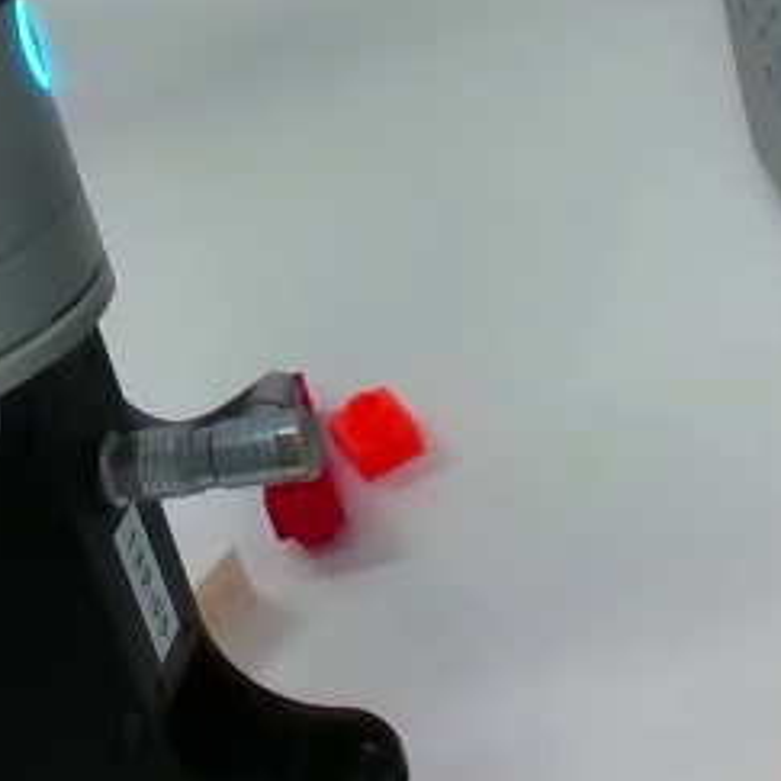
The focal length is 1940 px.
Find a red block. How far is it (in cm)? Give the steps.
Location: (374, 429)
Edges: (356, 397), (395, 467)
Apparent span = sqrt((395 - 356)^2 + (467 - 397)^2) = 80 px
True span ≈ 1.8 cm
Depth = focal length * true span / apparent span = 1940 * 1.8 / 80 = 43.6 cm
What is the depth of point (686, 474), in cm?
40.0
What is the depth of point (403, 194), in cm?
50.3
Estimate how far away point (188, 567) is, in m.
0.423
